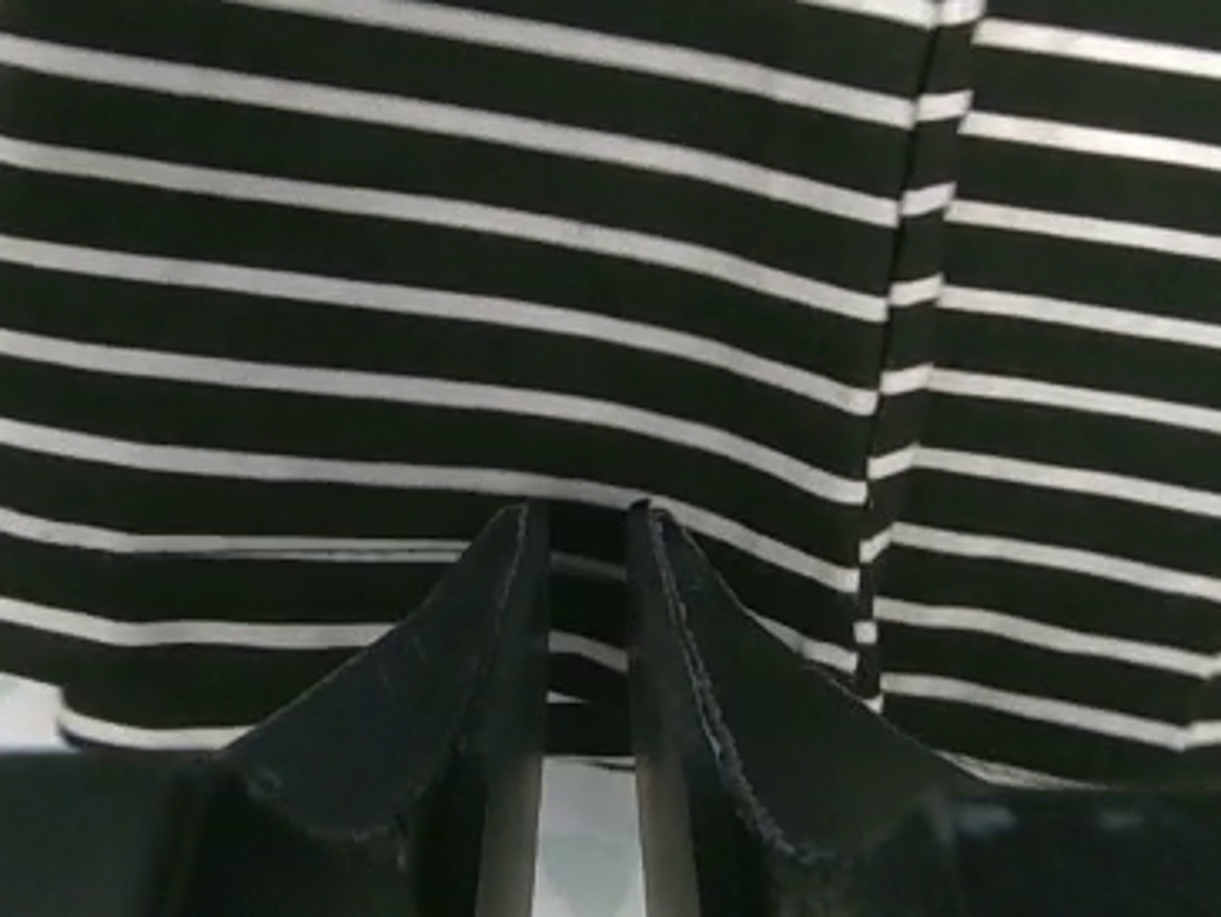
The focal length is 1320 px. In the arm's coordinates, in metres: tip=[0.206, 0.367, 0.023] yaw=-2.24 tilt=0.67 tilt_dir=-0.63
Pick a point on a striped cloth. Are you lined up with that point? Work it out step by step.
Striped cloth: pixel (951, 75)
Where the gripper would land if lowered straight down: (584, 528)
Gap right in the image ≈ 0.039 m
Gap up in the image ≈ 0.051 m
Image right, in the arm's axes = (cos(yaw), sin(yaw)) = (cos(-2.24), sin(-2.24)) = (-0.620, -0.784)
Image up, in the arm's axes = (-sin(yaw), cos(yaw)) = (0.784, -0.620)
Move = gap right · image right + gap up · image up = 0.039 · (-0.620, -0.784) + 0.051 · (0.784, -0.620) = (0.016, -0.062) m
New position = tip + move = (0.206, 0.367) + (0.016, -0.062) = (0.222, 0.305) m
Distance to move = √(0.016² + (-0.062)²) = 0.064 m
Lined up (within 0.02 m)? 0.064 ≥ 0.02, so no
